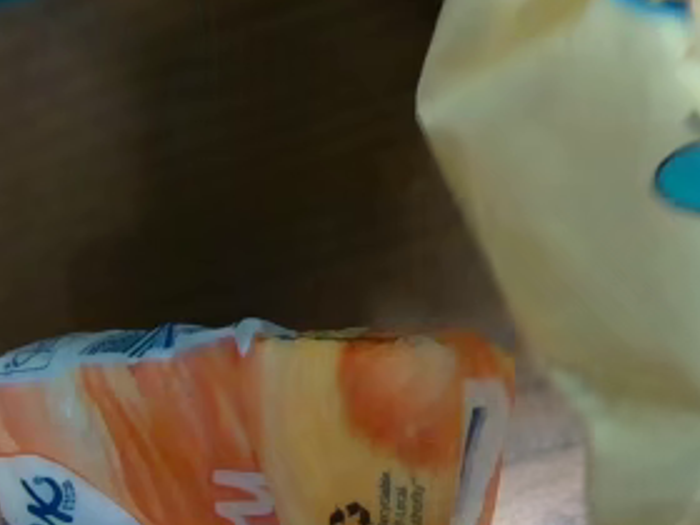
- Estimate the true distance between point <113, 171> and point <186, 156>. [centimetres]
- 1.2 cm.
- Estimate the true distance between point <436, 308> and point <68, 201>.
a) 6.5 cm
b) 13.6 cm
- a
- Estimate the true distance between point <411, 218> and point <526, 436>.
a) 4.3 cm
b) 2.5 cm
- a
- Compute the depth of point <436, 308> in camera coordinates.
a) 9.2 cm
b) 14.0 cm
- b
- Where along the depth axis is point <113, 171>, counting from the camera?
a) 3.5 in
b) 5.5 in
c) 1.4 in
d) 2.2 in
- b
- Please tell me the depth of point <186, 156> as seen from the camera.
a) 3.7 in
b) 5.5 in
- b
